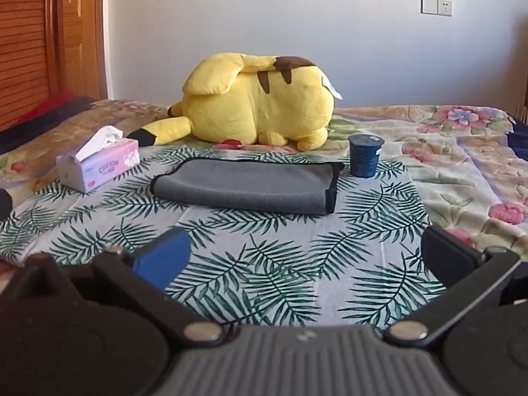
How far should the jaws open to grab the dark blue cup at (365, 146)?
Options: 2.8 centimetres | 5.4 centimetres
5.4 centimetres
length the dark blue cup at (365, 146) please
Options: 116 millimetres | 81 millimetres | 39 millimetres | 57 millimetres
81 millimetres
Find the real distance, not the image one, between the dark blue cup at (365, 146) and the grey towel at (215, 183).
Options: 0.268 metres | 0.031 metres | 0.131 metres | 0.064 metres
0.268 metres
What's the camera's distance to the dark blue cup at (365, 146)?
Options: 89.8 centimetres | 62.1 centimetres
62.1 centimetres
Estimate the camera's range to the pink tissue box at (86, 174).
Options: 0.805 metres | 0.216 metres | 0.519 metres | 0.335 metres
0.519 metres
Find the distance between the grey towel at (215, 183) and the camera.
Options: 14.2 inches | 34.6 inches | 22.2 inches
22.2 inches
